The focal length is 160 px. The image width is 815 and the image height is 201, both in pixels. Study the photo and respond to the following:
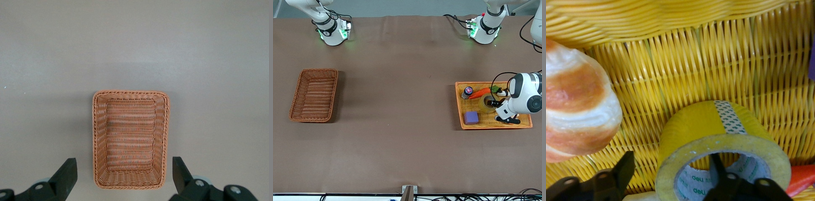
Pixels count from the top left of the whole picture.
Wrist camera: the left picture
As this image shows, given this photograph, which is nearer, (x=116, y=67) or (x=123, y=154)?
(x=116, y=67)

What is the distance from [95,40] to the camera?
1.783ft

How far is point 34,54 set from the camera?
1.795ft

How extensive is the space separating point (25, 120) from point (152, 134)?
46.2cm

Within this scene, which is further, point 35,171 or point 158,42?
point 35,171

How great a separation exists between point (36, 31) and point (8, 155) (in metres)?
0.458

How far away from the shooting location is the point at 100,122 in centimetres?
55.2

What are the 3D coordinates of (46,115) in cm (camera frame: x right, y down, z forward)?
(-31.7, 5.3, 57.8)

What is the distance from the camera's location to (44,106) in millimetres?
574

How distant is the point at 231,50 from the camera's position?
0.553 meters

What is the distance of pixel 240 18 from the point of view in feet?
1.771

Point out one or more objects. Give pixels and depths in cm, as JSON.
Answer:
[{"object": "basket", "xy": [131, 140], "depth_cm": 58.6}]

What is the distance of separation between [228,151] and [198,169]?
0.429 ft

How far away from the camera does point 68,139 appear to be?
58.9 centimetres

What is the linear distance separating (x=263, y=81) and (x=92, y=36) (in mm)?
611

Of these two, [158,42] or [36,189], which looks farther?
[158,42]

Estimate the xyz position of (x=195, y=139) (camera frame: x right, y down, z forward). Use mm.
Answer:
(218, 141, 593)

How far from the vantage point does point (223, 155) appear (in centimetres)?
60.1
